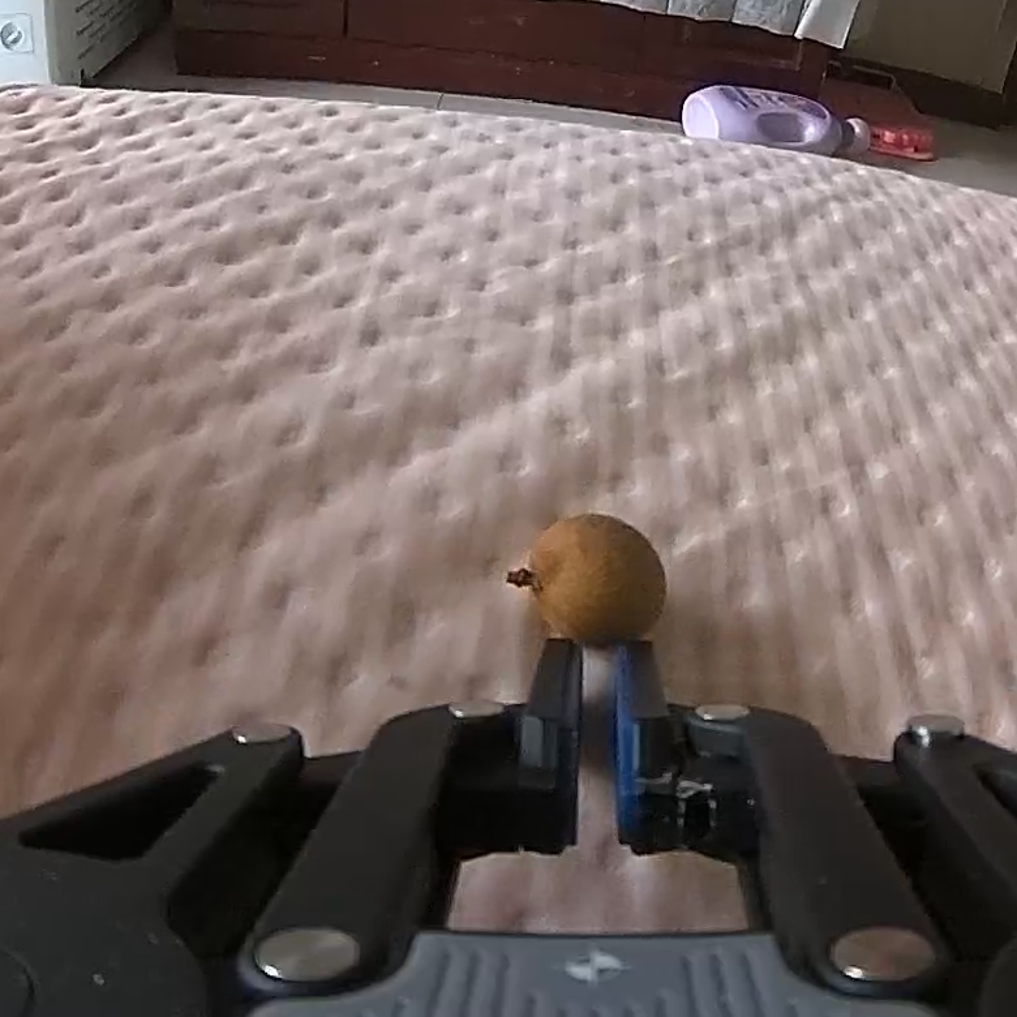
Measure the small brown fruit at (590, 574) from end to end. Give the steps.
Physical size ≈ 2.4 cm
Edges: (548, 529), (647, 635)
Apparent size = √((647 - 548)² + (635 - 529)²) = 145 px
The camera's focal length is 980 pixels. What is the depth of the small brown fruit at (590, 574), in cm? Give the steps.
Distance from the camera = focal length × physical size / apparent size = 980 × 2.4 / 145 = 16.2 cm
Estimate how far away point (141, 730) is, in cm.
14.9
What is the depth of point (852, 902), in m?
0.07
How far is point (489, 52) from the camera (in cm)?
153.5
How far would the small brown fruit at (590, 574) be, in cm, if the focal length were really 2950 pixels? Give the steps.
Distance from the camera = focal length × physical size / apparent size = 2950 × 2.4 / 145 = 48.8 cm
